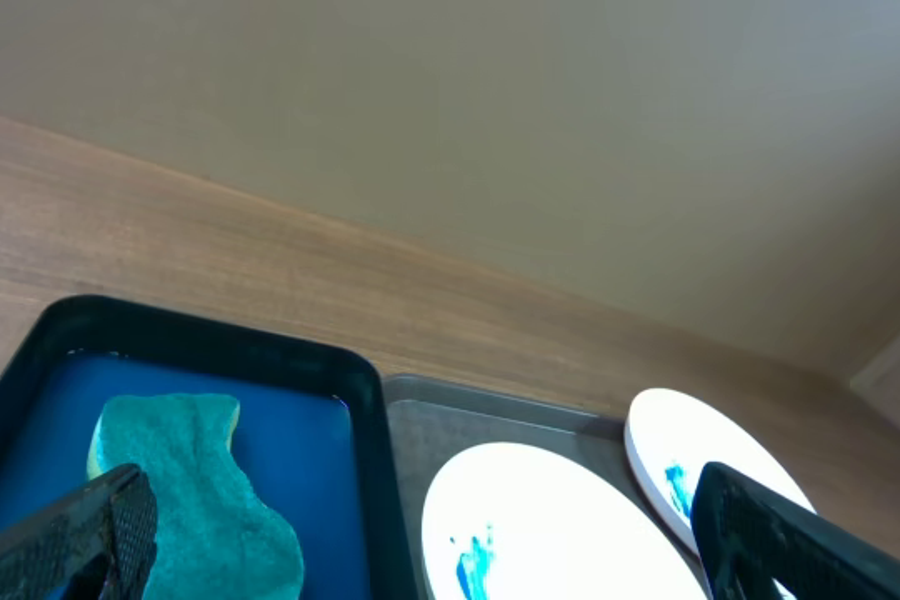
1. If the smaller deep-blue tray at (107,349) were pushed sideways toward the image's nearest edge, would it go right or left?
left
2. If horizontal pixel positions are counted from the image's left edge, is the green sponge's value smaller or larger than the gripper's?
smaller
3. Of the two upright gridlines in a rule-of-thirds overlay, which one, right or left, is closer to the green sponge?
left
